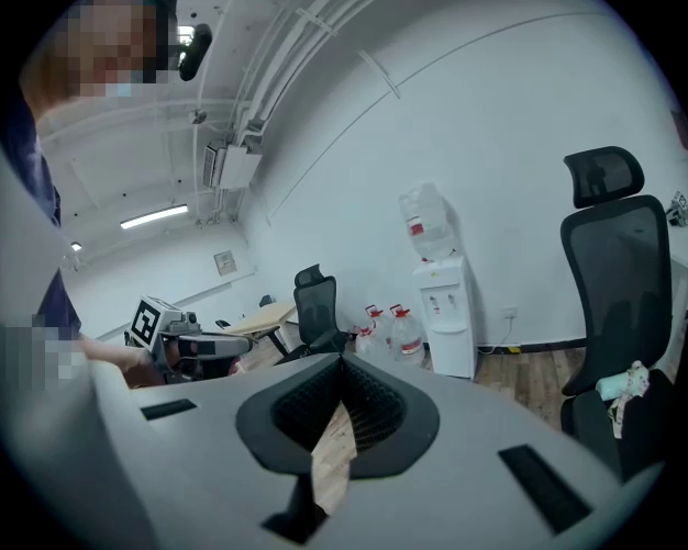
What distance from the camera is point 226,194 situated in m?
2.877

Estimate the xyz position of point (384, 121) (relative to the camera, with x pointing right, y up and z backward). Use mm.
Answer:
(323, 1222, -1010)

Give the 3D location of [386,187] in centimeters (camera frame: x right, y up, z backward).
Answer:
(34.4, 71.2, -122.5)

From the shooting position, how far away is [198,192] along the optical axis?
2.168 metres

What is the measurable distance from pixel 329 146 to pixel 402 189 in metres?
0.931

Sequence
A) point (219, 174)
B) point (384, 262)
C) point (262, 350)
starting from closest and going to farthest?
point (384, 262) → point (219, 174) → point (262, 350)

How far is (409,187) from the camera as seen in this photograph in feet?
3.634

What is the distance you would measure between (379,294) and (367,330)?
48.9 centimetres

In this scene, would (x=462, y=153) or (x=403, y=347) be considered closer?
(x=462, y=153)

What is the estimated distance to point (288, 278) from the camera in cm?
286.2

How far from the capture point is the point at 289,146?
70.74 inches

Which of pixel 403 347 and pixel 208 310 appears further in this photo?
pixel 208 310

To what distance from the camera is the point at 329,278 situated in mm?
1483

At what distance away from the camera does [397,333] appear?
1.287 metres

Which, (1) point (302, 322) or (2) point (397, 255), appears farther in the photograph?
(1) point (302, 322)

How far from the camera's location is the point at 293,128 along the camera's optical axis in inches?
64.62

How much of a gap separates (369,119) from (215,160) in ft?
6.576

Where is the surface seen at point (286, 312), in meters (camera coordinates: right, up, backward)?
(-0.599, -0.391, -1.649)

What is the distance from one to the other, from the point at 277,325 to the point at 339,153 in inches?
69.77

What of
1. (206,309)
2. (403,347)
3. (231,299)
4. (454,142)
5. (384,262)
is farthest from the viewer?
(231,299)

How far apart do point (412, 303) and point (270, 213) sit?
102.04 inches

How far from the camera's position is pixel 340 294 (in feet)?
6.724

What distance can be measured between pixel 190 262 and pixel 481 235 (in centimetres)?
502.4
